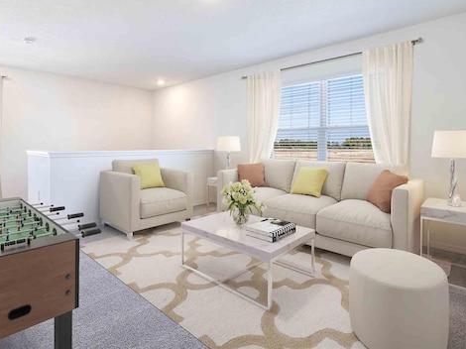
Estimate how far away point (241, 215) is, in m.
2.41
